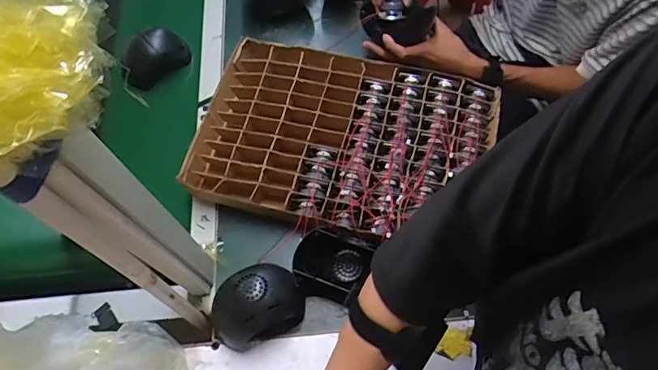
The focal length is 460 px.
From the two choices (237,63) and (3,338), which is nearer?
(3,338)

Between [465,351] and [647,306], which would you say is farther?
[465,351]

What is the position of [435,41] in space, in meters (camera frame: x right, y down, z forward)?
(0.186, -0.251, 0.803)

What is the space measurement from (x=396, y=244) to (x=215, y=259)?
0.371 m

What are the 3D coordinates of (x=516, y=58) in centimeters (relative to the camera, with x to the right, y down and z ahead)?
(39.8, -27.0, 97.6)

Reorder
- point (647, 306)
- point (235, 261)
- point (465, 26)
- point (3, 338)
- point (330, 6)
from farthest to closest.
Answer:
point (465, 26) > point (330, 6) > point (235, 261) > point (3, 338) > point (647, 306)

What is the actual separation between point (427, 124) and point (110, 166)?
1.629 feet

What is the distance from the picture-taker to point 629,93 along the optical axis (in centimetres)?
24.8

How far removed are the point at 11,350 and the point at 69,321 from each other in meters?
0.076

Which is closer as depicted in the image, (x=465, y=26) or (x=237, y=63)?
(x=237, y=63)

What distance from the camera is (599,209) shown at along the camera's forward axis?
263 millimetres

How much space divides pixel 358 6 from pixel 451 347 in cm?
66.3

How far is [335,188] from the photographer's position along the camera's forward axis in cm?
69.6

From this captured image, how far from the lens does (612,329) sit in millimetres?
271

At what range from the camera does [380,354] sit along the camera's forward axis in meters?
0.423

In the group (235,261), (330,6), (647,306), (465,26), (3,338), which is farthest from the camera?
(465,26)

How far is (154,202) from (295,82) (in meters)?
0.366

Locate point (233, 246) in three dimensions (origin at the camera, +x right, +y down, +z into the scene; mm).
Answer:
(-149, 96, 715)

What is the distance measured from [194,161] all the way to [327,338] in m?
0.356

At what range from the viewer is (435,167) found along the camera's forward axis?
0.706 m

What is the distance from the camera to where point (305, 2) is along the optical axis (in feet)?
3.048

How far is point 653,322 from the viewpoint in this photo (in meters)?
0.242

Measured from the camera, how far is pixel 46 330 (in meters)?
0.602
